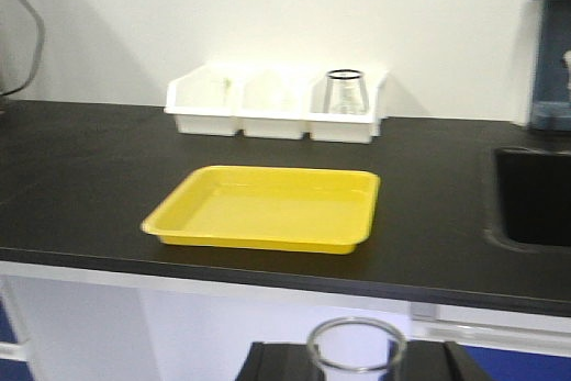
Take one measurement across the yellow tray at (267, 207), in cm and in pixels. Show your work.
Real size: about 34.1 cm
Edges: (162, 202), (372, 213)
Size in the image = sqrt((372 - 162)^2 + (213 - 202)^2) = 210 px
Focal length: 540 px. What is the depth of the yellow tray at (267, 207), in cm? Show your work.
Depth = focal length * real size / size in the image = 540 * 34.1 / 210 = 87.7 cm
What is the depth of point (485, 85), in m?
1.303
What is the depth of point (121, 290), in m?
1.236
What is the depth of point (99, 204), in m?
0.945
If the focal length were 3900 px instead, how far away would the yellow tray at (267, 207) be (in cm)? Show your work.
Depth = focal length * real size / size in the image = 3900 * 34.1 / 210 = 633.3 cm
